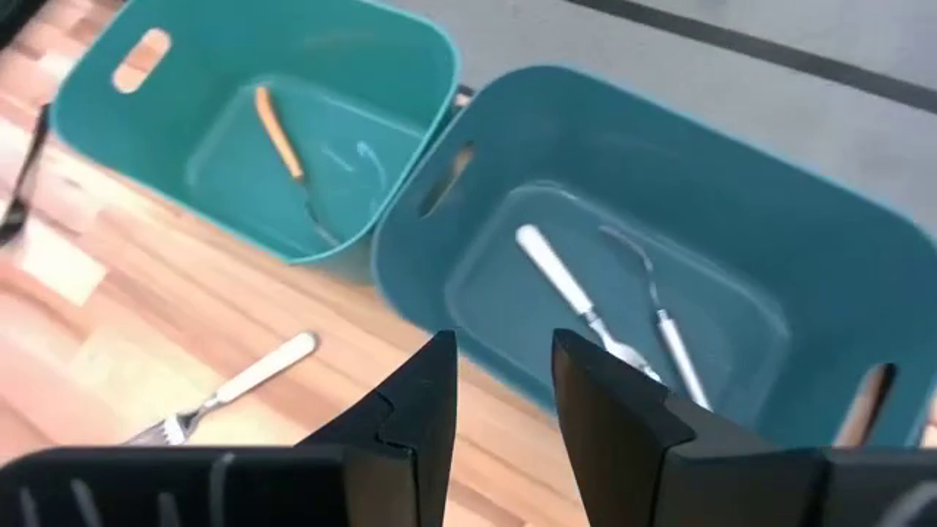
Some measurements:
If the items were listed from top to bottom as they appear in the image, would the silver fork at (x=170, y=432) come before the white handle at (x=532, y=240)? no
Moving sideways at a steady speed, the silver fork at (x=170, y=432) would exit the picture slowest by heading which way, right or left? right
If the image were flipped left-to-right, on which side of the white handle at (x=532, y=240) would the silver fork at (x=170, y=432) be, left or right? right
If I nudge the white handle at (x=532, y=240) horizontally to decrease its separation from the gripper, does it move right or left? left
